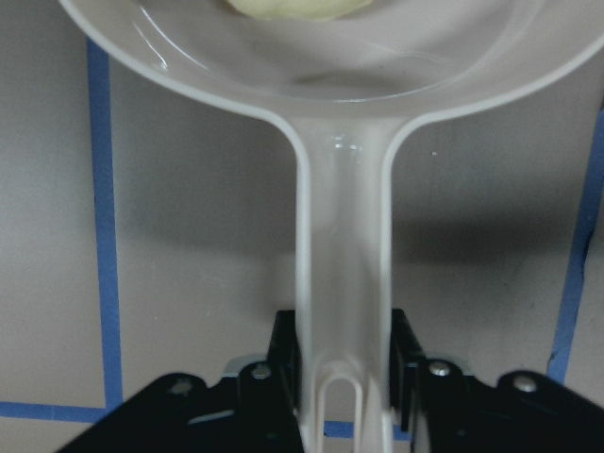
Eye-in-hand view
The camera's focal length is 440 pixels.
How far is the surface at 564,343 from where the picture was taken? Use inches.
The distance between the lens and the surface at 564,343 is 9.0 inches.
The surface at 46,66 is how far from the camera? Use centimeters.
The z-distance from the camera to the surface at 46,66 is 20.2 centimeters.
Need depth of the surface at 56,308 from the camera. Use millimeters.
Measured from the camera, the surface at 56,308 is 226 millimeters away.
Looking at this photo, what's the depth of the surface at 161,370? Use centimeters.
Seen from the camera, the surface at 161,370 lies at a depth of 23.3 centimeters.
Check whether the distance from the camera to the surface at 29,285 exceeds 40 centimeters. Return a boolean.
false
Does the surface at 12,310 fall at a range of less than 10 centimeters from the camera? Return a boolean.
false
